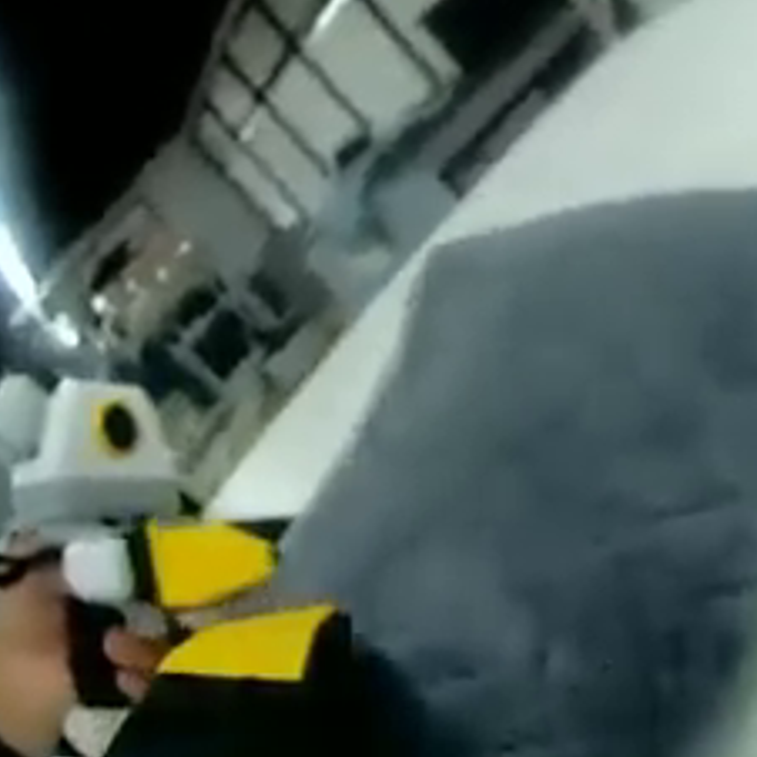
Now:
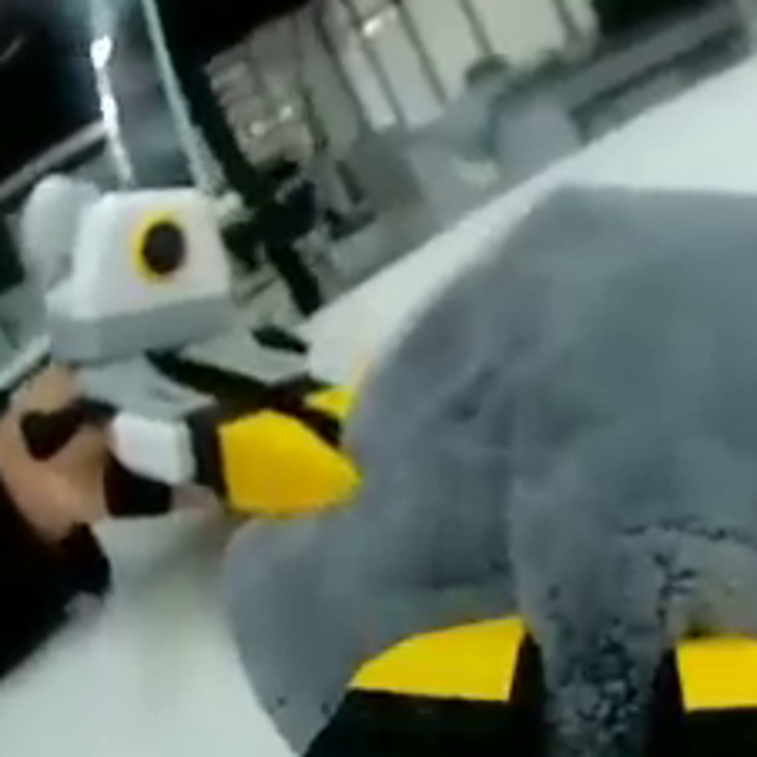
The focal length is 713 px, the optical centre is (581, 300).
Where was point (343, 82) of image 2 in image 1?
[239, 194]
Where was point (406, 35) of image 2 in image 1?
[282, 131]
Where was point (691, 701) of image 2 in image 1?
on the gripper
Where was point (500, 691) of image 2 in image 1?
on the gripper
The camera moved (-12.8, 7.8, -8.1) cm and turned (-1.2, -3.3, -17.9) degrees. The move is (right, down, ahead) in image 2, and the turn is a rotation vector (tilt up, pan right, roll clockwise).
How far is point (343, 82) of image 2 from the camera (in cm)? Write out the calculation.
Match in image 1: (239, 194)
Lens distortion: too large to triangulate
Depth by eye ≈ 584.8 cm
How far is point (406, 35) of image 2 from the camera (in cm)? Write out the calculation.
Match in image 1: (282, 131)
Lens distortion: too large to triangulate
Depth by eye ≈ 529.0 cm
